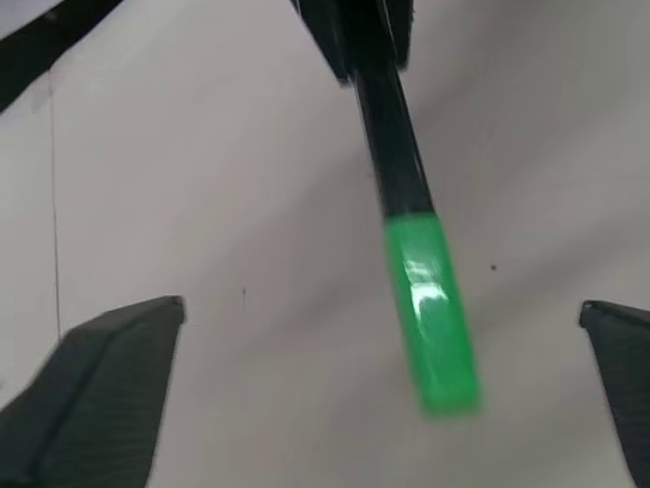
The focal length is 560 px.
(1) Estimate the true distance between the spot at pixel <54, 183> and the cap at <429, 312>.
Solution: ~425 millimetres
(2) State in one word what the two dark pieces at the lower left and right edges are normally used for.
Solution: Gripping
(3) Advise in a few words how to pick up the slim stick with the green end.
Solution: Close gently around its sides
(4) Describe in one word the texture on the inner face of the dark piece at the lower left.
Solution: Ridged
